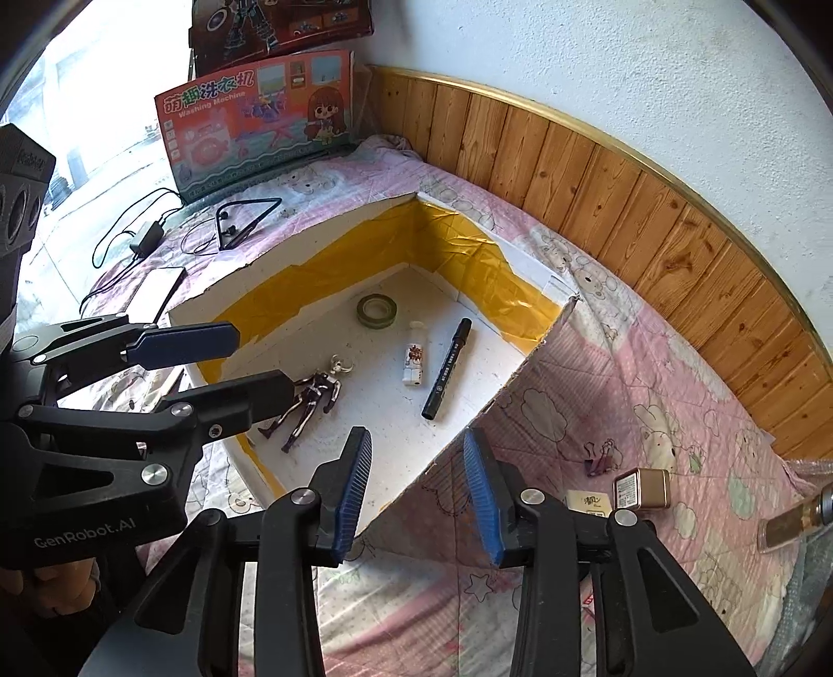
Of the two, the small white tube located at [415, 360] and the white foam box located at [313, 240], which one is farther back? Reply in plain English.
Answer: In terms of distance to the camera, between the small white tube located at [415, 360] and the white foam box located at [313, 240] the larger belongs to the small white tube.
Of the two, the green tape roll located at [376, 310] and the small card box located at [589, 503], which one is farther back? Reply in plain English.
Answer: In terms of distance to the camera, between the green tape roll located at [376, 310] and the small card box located at [589, 503] the larger belongs to the green tape roll.
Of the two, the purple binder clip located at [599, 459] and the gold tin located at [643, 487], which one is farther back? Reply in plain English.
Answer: In terms of distance to the camera, between the purple binder clip located at [599, 459] and the gold tin located at [643, 487] the larger belongs to the purple binder clip.
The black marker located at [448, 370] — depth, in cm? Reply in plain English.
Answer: In this image, the depth of the black marker located at [448, 370] is roughly 33.1 centimeters.
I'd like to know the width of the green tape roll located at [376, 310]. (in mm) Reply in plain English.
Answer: A grasp on the green tape roll located at [376, 310] requires a jaw opening of about 48 millimeters.
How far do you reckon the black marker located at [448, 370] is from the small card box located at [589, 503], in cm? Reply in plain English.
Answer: A straight line from the black marker located at [448, 370] to the small card box located at [589, 503] would be 19.8 centimeters long.
